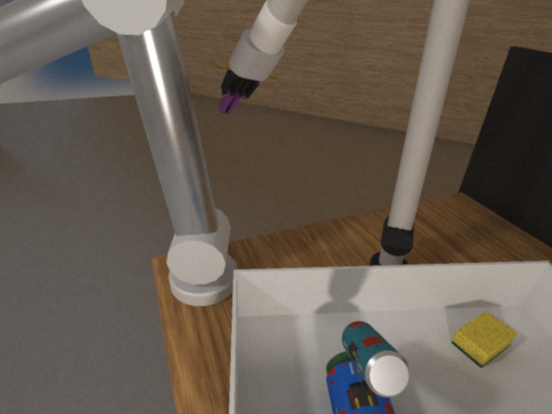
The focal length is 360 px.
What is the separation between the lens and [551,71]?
0.844 m

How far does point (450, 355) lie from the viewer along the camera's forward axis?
0.638 meters

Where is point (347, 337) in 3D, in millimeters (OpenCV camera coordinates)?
(102, 186, 511)

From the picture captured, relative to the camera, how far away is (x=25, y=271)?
173.4 cm

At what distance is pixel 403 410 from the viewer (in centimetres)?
55.2

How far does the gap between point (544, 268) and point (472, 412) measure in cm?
32.1

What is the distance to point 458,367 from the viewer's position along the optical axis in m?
0.618

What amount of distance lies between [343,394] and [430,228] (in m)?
0.608

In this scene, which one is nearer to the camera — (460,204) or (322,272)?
(322,272)

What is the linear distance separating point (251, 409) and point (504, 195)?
0.895 meters

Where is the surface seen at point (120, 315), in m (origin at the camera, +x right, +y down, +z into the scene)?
(-0.667, 0.464, 1.530)

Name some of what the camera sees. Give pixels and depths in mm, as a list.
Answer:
- sponge (483, 338): 626 mm
- can (376, 359): 411 mm
- jar (352, 390): 494 mm

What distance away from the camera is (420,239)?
3.049ft

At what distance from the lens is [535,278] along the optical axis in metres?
0.701

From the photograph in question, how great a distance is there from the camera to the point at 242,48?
0.586m

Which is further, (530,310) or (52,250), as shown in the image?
(52,250)

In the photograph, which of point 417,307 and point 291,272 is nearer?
point 291,272

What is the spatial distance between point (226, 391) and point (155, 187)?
2.063m
